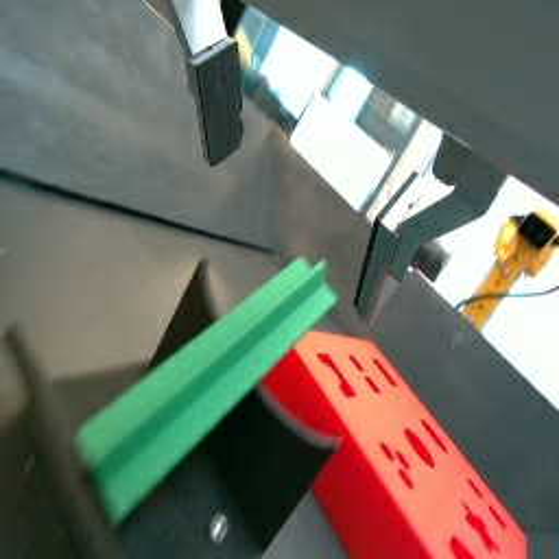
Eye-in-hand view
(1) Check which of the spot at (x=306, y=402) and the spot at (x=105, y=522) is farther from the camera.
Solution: The spot at (x=306, y=402)
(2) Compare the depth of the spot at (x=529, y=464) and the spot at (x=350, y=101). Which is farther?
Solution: The spot at (x=350, y=101)
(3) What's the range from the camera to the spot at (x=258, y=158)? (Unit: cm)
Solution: 63.4 cm
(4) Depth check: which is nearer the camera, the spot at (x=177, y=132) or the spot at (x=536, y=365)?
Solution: The spot at (x=177, y=132)
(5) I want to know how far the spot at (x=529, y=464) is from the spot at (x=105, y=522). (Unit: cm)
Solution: 56.9 cm
